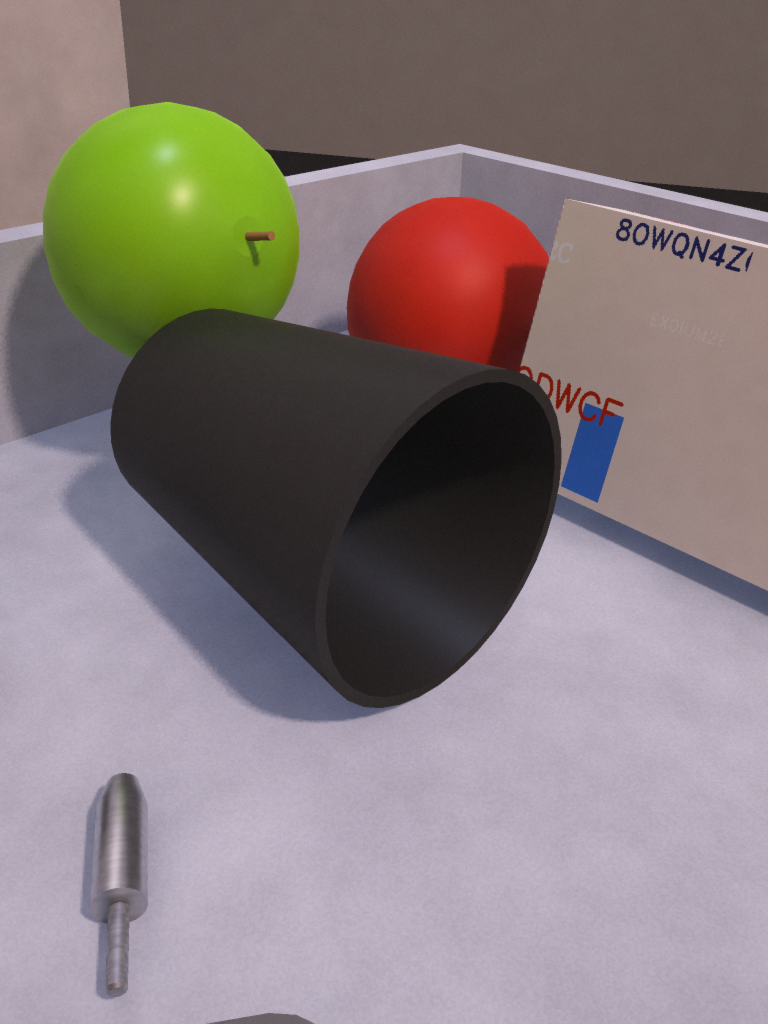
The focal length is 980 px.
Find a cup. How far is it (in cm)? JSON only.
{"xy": [297, 465], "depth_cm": 20.9}
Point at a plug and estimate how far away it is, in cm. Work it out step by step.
Position in the image: (119, 871)
Edges: (91, 885), (147, 885)
Apparent size = 147 - 91 = 56 px
Real size ≈ 1.1 cm
Depth = focal length × real size / apparent size = 980 × 1.1 / 56 = 19.2 cm
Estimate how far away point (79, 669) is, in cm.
25.5
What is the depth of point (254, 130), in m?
3.658
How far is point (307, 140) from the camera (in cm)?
363.2
